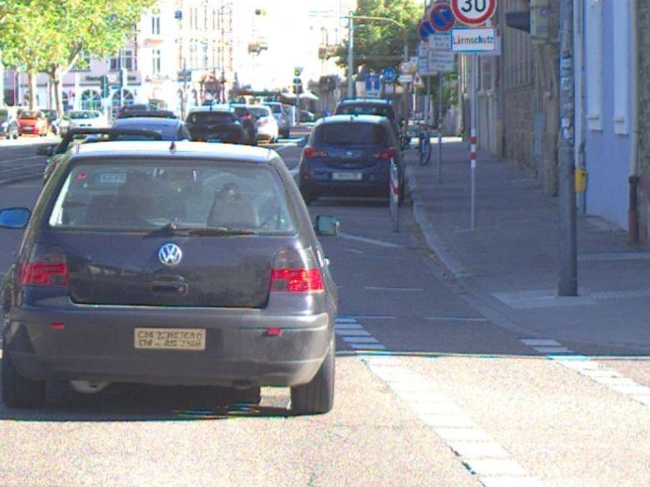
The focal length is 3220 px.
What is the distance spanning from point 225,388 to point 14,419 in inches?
50.0

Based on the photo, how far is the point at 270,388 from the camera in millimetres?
15519

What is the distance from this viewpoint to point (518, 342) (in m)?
22.6

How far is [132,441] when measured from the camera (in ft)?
49.9

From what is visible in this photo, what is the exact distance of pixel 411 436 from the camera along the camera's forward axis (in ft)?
51.5

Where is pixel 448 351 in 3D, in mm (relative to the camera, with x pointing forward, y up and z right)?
(21853, -725, 833)

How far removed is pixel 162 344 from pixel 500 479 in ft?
6.92

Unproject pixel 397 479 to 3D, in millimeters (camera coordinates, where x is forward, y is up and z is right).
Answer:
(13859, -1007, 314)

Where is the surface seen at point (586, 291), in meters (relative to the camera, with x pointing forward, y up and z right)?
(28.78, -0.43, 2.33)

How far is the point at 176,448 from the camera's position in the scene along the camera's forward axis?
49.0ft

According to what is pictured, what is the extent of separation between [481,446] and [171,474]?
1.99m

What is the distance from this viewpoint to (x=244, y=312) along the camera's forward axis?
15.5 meters

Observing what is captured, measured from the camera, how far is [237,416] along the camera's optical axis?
54.4 ft

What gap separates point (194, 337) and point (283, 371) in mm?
453

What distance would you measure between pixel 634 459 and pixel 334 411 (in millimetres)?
1793

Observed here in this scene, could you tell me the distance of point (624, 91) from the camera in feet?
148

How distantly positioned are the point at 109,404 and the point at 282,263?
1118mm

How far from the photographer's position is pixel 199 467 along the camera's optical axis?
46.2 ft
